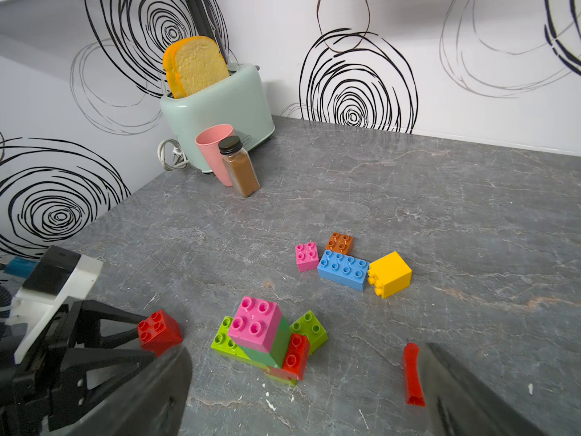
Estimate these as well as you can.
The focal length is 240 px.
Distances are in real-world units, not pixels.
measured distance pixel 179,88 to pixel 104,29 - 25.6 centimetres.
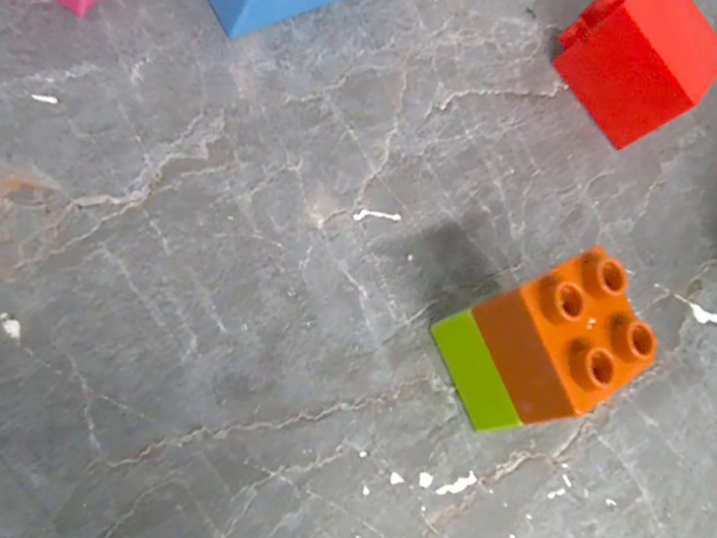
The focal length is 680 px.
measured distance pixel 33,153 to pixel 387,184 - 9.7 centimetres.
